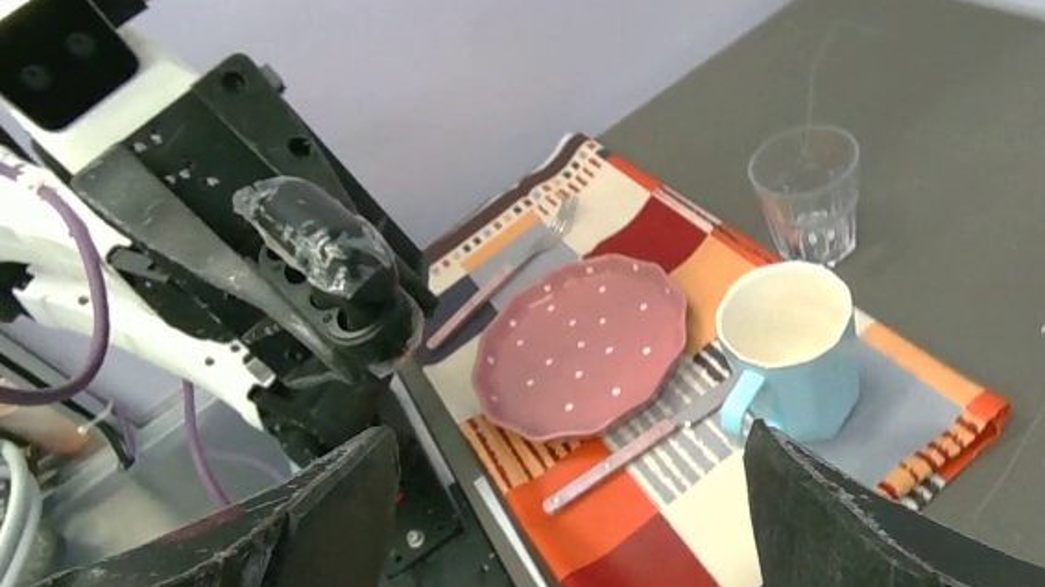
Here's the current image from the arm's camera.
> Estimate the pink dotted plate's real width, not how big it looks in the image. In centimetres, please. Leave out the unit.
19.4
> Depth estimate for the pink dotted plate, please. In centimetres, please. Leave out the unit.
62.7
